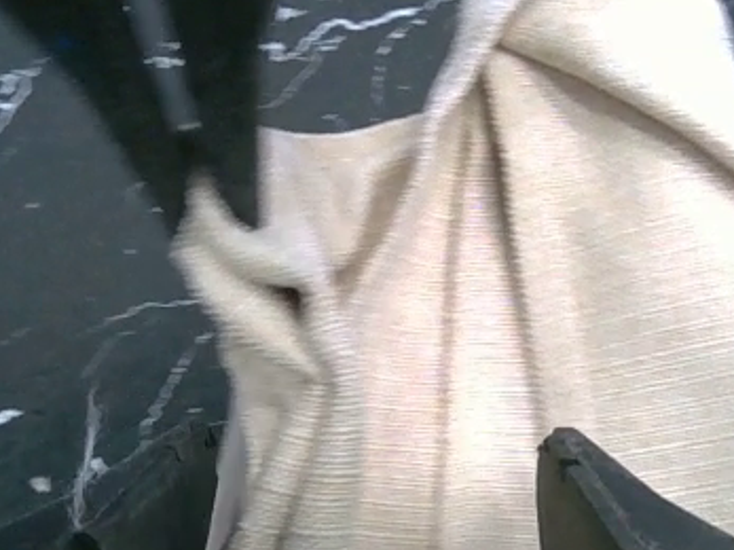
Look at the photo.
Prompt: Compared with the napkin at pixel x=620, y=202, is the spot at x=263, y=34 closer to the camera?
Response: Yes

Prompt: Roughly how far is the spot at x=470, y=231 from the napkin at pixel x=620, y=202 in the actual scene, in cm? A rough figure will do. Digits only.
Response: 3

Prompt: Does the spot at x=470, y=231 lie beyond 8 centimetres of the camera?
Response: Yes

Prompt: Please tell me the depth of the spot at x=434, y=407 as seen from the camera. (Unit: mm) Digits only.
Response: 174

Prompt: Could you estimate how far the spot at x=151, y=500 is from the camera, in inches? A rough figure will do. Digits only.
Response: 4

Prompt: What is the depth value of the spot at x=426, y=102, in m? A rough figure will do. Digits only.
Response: 0.22

